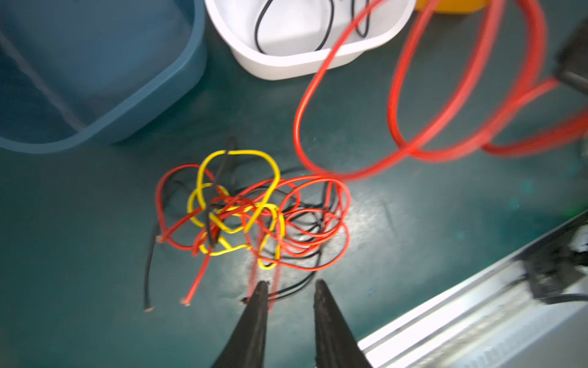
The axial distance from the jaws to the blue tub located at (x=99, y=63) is 148 mm.
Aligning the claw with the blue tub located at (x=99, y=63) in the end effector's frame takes 169 mm to the left and 90 mm up.
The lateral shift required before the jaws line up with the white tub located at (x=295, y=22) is 8 mm to the right.
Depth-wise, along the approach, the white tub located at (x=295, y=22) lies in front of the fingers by 191 mm.
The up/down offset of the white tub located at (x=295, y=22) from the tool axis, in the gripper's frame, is 125 mm up.
